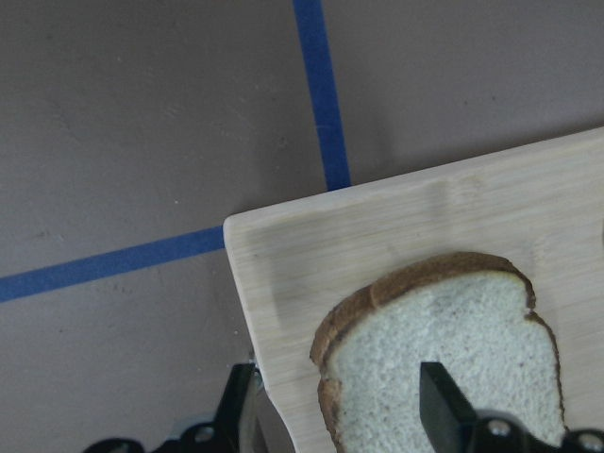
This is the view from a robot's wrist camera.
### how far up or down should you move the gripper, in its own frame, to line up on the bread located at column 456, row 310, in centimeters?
2 up

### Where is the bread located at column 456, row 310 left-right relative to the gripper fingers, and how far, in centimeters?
5 to the right

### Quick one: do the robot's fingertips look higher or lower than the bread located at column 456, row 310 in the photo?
lower

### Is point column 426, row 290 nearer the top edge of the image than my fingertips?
yes

